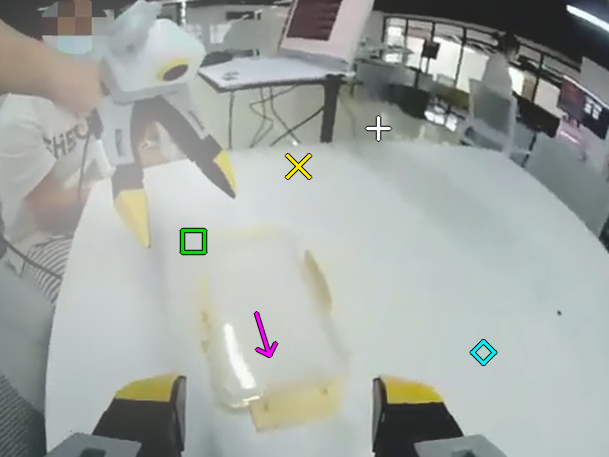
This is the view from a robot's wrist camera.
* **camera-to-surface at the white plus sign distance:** 325.4 cm
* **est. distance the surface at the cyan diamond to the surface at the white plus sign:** 342.4 cm
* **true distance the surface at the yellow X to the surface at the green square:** 23.3 cm
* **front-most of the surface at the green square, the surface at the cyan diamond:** the surface at the cyan diamond
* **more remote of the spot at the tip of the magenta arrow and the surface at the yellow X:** the surface at the yellow X
